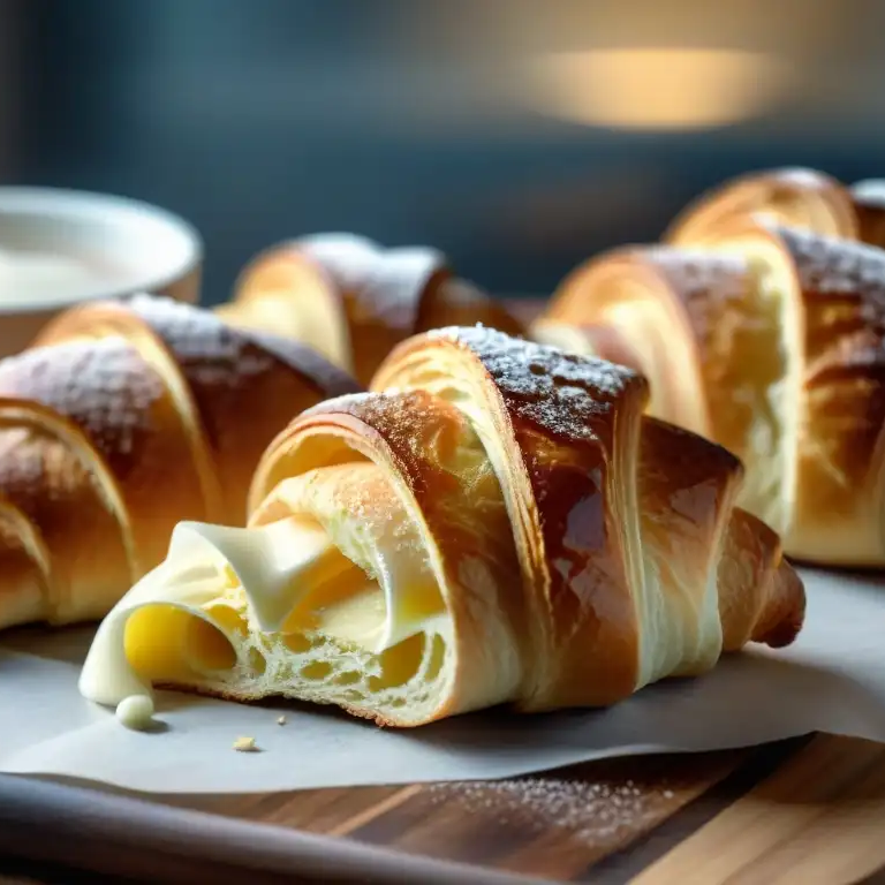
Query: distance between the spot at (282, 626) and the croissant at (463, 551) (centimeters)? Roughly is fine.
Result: 4 centimetres
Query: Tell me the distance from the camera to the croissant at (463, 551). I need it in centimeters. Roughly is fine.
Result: 45 centimetres
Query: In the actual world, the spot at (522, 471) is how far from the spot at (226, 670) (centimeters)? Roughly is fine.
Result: 7 centimetres
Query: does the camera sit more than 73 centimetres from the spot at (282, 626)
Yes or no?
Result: no
